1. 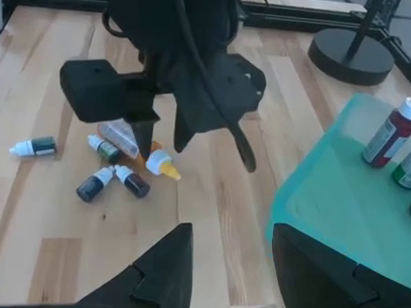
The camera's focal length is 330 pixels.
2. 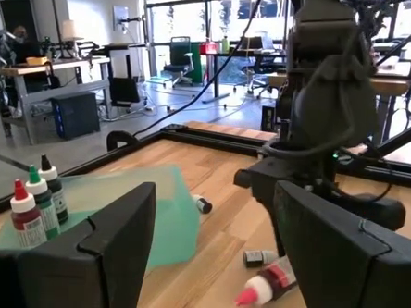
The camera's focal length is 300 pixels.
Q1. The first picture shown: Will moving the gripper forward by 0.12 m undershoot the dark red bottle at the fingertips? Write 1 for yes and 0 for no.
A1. 1

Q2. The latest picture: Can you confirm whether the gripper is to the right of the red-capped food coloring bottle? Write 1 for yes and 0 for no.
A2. 1

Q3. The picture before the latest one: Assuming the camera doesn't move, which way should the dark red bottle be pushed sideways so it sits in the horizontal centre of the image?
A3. left

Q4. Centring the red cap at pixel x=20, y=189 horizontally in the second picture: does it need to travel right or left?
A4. right

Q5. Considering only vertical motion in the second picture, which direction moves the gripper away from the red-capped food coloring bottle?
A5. up

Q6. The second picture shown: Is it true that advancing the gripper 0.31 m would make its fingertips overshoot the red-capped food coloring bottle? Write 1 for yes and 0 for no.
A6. 1

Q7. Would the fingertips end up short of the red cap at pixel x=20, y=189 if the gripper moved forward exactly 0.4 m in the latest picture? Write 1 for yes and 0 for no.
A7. 0

